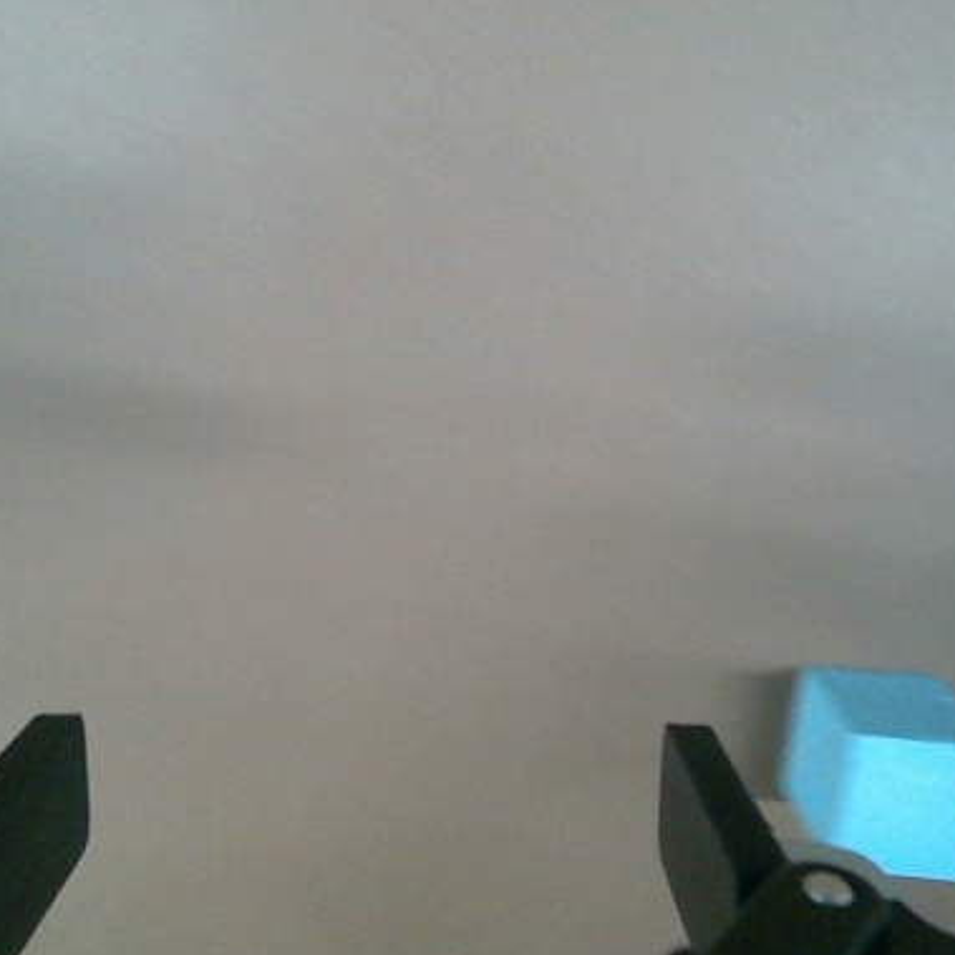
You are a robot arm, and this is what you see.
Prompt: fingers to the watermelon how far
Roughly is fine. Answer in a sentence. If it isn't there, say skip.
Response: skip

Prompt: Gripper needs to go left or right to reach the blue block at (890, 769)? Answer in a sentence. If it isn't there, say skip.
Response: To grasp the blue block at (890, 769), the jaws have to slide right.

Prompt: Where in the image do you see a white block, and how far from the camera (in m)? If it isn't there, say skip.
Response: skip

